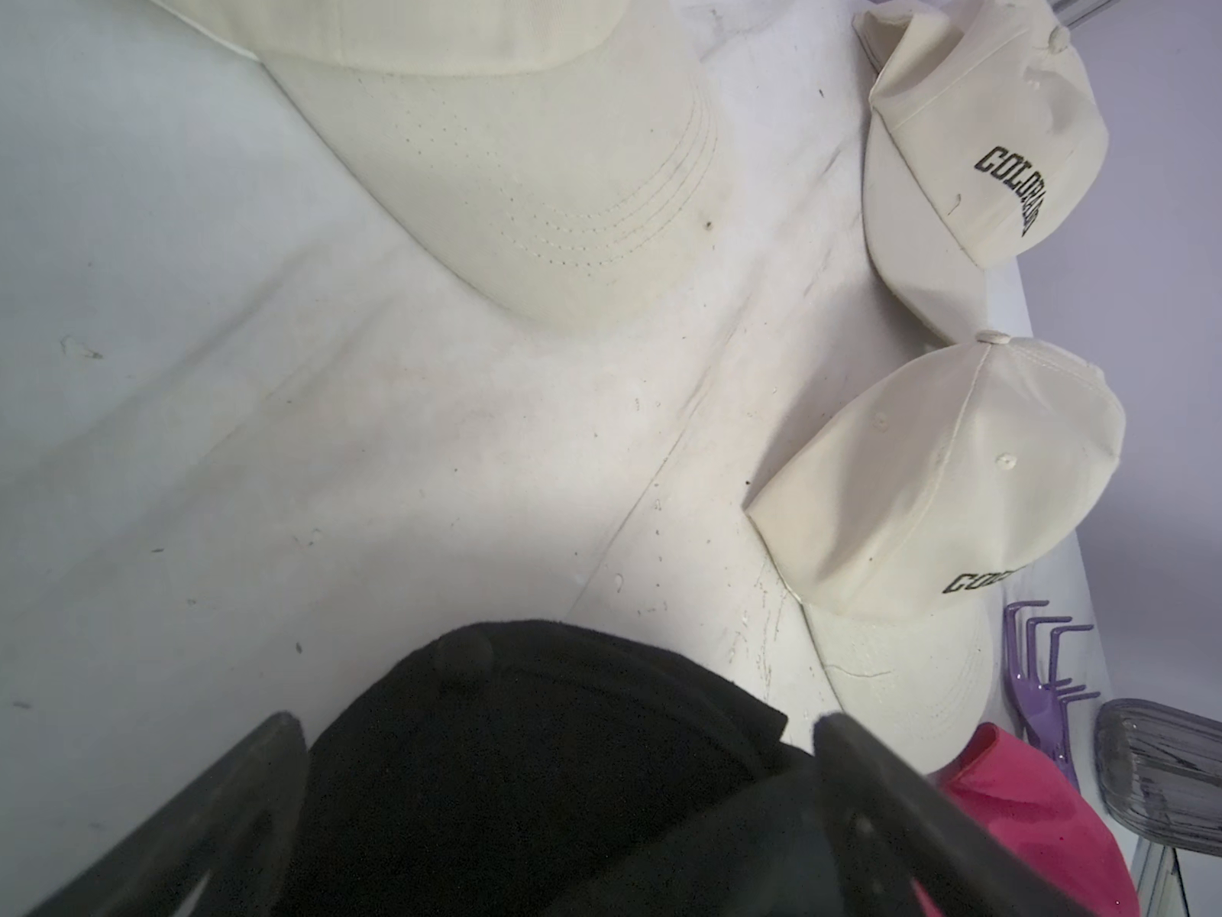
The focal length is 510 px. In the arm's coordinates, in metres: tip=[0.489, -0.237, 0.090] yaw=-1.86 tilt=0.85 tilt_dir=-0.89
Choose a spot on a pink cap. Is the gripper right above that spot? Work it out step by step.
Pink cap: at (1007, 785)
Where the gripper would land: (454, 683)
Error right in the picture ≈ 0.316 m
Error up in the picture ≈ -0.083 m
Picture right, in the arm's axes = (cos(yaw), sin(yaw)) = (cos(-1.86), sin(-1.86)) = (-0.285, -0.958)
Picture up, in the arm's axes = (-sin(yaw), cos(yaw)) = (0.958, -0.285)
Move = error right * picture right + error up * picture up = 0.316 * (-0.285, -0.958) + (-0.083) * (0.958, -0.285) = (-0.170, -0.279) m
New position = tip + move = (0.489, -0.237) + (-0.170, -0.279) = (0.319, -0.516) m
Distance to move = sqrt((-0.170)^2 + (-0.279)^2) = 0.327 m
Lined up (within 0.02 m)? 0.327 >= 0.02, so no
